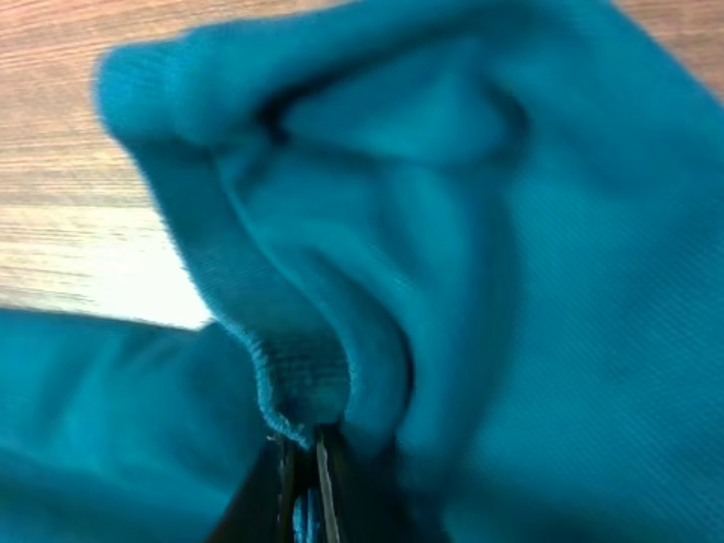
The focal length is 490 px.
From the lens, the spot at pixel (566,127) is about 11 cm away.
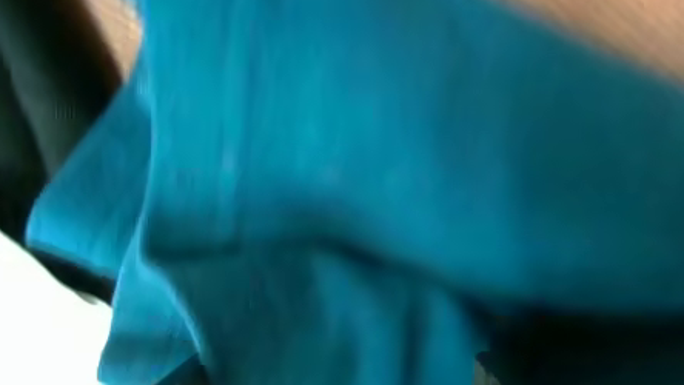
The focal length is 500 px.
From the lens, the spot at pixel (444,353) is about 12 cm away.
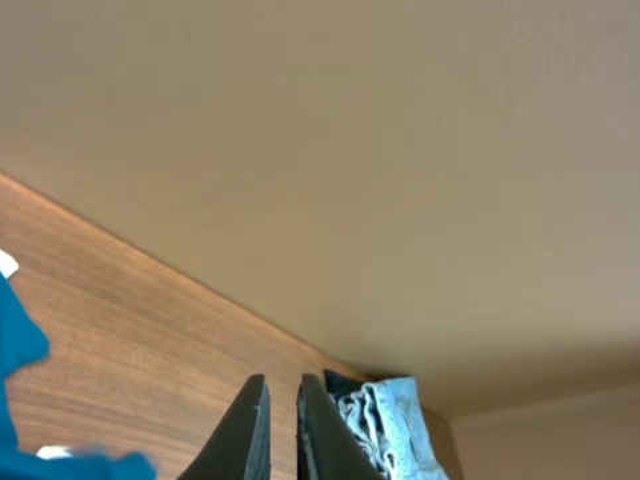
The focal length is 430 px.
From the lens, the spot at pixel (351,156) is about 48 cm away.
